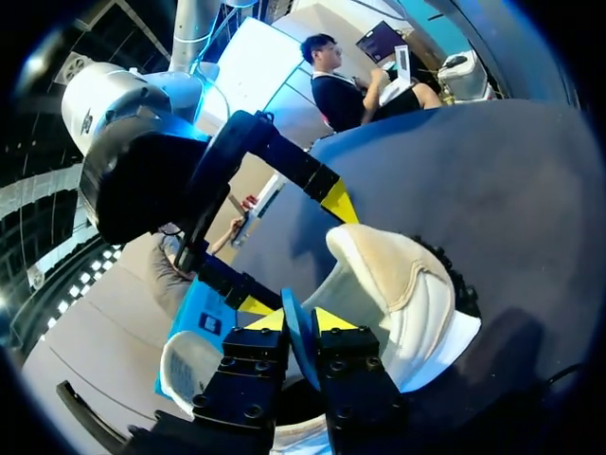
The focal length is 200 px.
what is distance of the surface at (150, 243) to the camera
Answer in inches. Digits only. 81.1
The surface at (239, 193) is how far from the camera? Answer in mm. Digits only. 2116
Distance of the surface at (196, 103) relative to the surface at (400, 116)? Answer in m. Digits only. 0.401
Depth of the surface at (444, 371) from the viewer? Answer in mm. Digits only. 88
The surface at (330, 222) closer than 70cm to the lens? yes
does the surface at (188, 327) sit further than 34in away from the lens no
